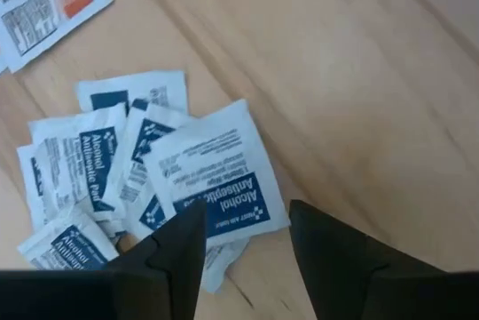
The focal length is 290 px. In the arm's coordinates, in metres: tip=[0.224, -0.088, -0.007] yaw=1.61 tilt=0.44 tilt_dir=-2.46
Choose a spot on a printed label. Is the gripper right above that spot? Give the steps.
Printed label: pixel (237, 210)
Spot straight below the gripper: (250, 209)
Offset right in the picture ≈ -0.005 m
Offset up in the picture ≈ -0.001 m
Picture right, in the arm's axes = (cos(yaw), sin(yaw)) = (cos(1.61), sin(1.61)) = (-0.039, 0.999)
Picture up, in the arm's axes = (-sin(yaw), cos(yaw)) = (-0.999, -0.039)
Move = offset right × picture right + offset up × picture up = -0.005 × (-0.039, 0.999) + (-0.001) × (-0.999, -0.039) = (0.001, -0.005) m
Target = tip + move = (0.224, -0.088) + (0.001, -0.005) = (0.225, -0.093) m
Distance to move = √(0.001² + (-0.005)²) = 0.005 m
Lined up (within 0.02 m)? 0.005 < 0.02, so yes
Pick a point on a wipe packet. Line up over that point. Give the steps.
Wipe packet: pixel (206, 161)
Spot straight below the gripper: (250, 209)
Offset right in the picture ≈ -0.018 m
Offset up in the picture ≈ 0.019 m
Picture right, in the arm's axes = (cos(yaw), sin(yaw)) = (cos(1.61), sin(1.61)) = (-0.039, 0.999)
Picture up, in the arm's axes = (-sin(yaw), cos(yaw)) = (-0.999, -0.039)
Move = offset right × picture right + offset up × picture up = -0.018 × (-0.039, 0.999) + 0.019 × (-0.999, -0.039) = (-0.018, -0.019) m
Target = tip + move = (0.224, -0.088) + (-0.018, -0.019) = (0.206, -0.107) m
Distance to move = √((-0.018)² + (-0.019)²) = 0.026 m
Lined up before moving (within 0.02 m)? 0.026 ≥ 0.02, so no
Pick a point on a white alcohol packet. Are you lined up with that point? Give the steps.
White alcohol packet: pixel (156, 85)
Spot straight below the gripper: (250, 209)
Offset right in the picture ≈ -0.040 m
Offset up in the picture ≈ 0.051 m
Picture right, in the arm's axes = (cos(yaw), sin(yaw)) = (cos(1.61), sin(1.61)) = (-0.039, 0.999)
Picture up, in the arm's axes = (-sin(yaw), cos(yaw)) = (-0.999, -0.039)
Move = offset right × picture right + offset up × picture up = -0.040 × (-0.039, 0.999) + 0.051 × (-0.999, -0.039) = (-0.049, -0.042) m
Target = tip + move = (0.224, -0.088) + (-0.049, -0.042) = (0.175, -0.130) m
Distance to move = √((-0.049)² + (-0.042)²) = 0.065 m
Lined up (within 0.02 m)? 0.065 ≥ 0.02, so no
